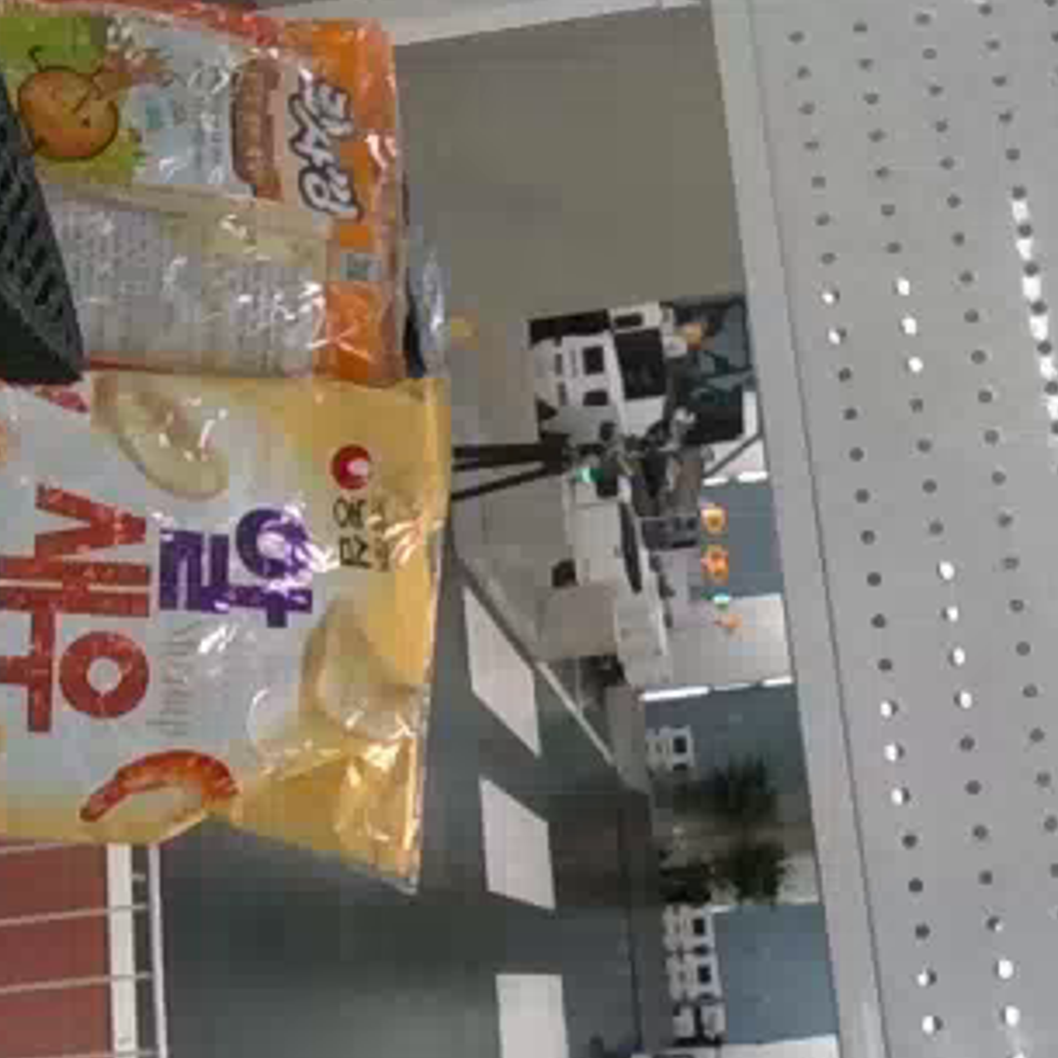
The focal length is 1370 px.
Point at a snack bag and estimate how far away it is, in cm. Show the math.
Location: (112, 608)
Opposite edges: (64, 837), (91, 377)
Span in the image = sqrt((91 - 64)^2 + (837 - 377)^2) = 461 px
True span ≈ 15.8 cm
Depth = focal length * true span / span in the image = 1370 * 15.8 / 461 = 47.0 cm
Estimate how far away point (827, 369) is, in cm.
51.1
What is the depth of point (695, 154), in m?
2.208
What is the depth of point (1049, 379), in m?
0.504
